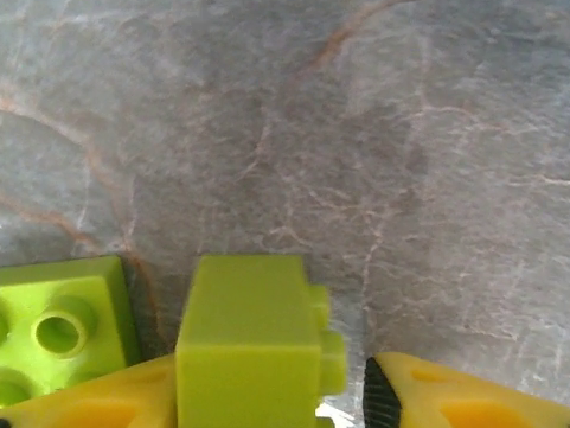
(1) How far back from the lens is the point at (414, 98), in cm?
Solution: In this image, the depth of the point at (414, 98) is roughly 8.3 centimetres.
(2) What depth would a depth sensor at the camera report for the lime green lego at pixel (245, 356), in cm?
Solution: Relative to the camera, the lime green lego at pixel (245, 356) sits at a depth of 6.3 centimetres.
(3) please estimate depth for the point at (215, 171)
(in cm)
Solution: The point at (215, 171) lies at roughly 8.6 centimetres from the camera.
(4) Let me know the depth of the point at (367, 254). (in cm)
Solution: The distance from the camera to the point at (367, 254) comes out to 9.2 centimetres.
(5) What's the depth to the point at (301, 115), in cm?
Solution: The scene depth at the point at (301, 115) is 8.3 centimetres.
(6) Distance of the point at (397, 168) from the lens, in cm?
Solution: From where the picture was taken, the point at (397, 168) is about 8.7 centimetres away.
(7) Compute the depth of the point at (82, 365) in camera coordinates. (in cm)
Solution: The point at (82, 365) sits 8.7 centimetres from the camera.
